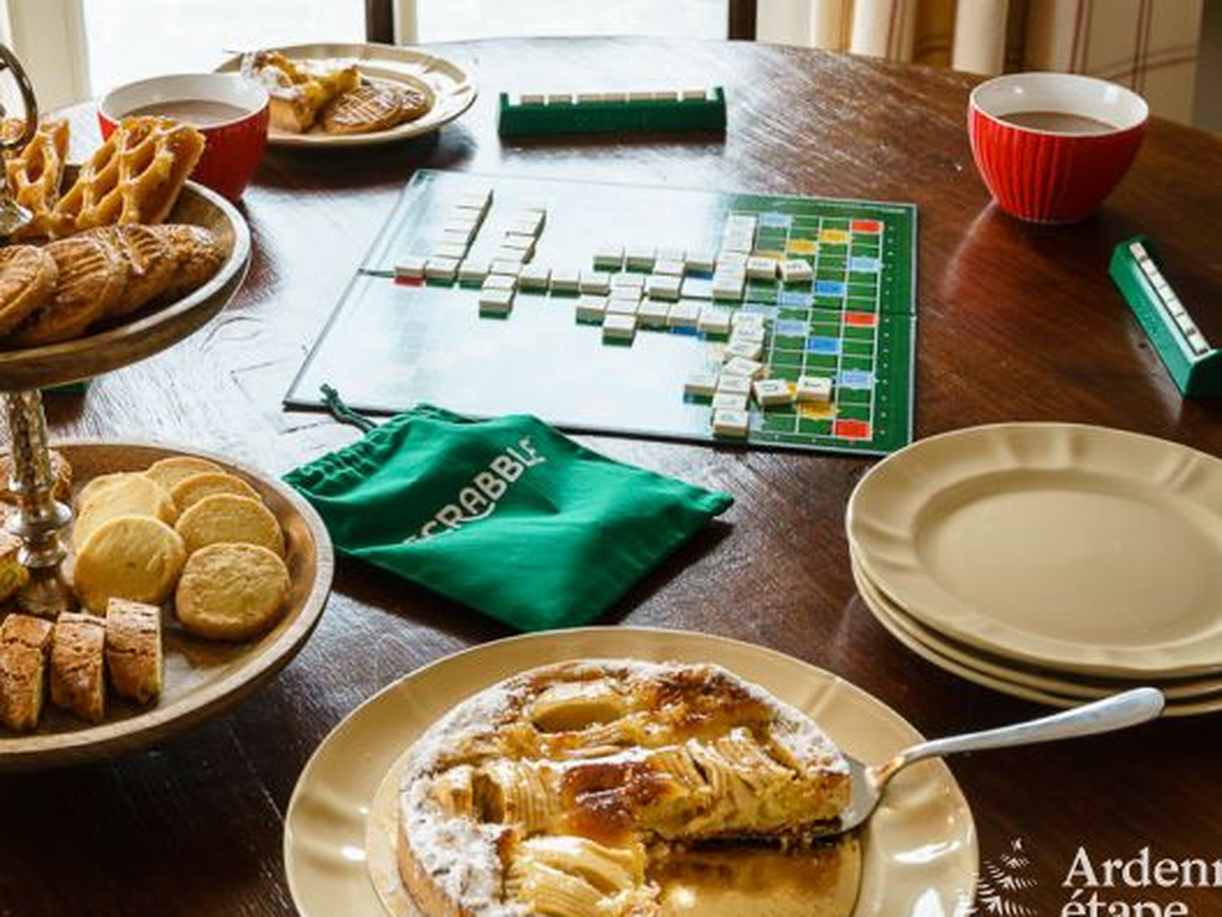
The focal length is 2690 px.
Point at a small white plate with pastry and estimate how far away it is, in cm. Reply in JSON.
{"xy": [355, 93], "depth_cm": 197.5}
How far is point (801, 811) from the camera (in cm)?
129.8
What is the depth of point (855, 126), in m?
2.01
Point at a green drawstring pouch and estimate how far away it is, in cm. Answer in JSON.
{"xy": [501, 515], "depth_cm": 155.2}
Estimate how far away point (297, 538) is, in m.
1.43
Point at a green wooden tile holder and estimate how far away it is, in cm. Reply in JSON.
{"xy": [612, 112], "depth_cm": 200.5}
